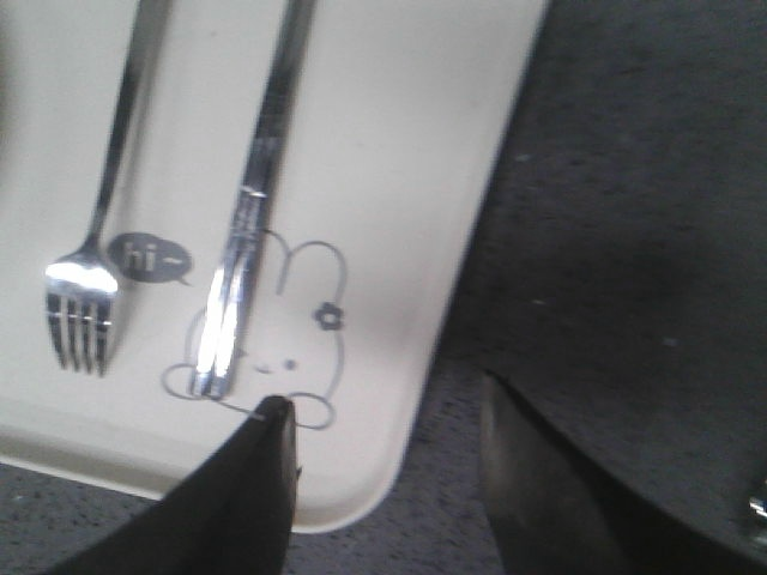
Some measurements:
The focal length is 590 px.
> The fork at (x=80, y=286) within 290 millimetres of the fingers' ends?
Yes.
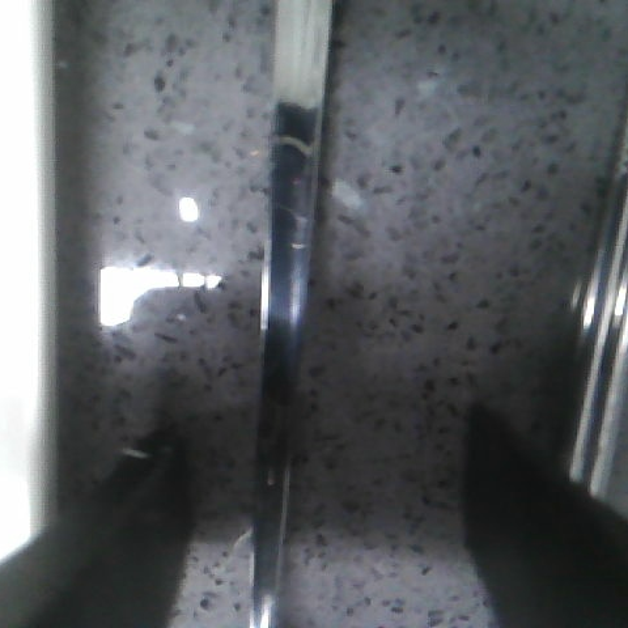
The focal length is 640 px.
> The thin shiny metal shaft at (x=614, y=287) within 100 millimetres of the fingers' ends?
Yes.
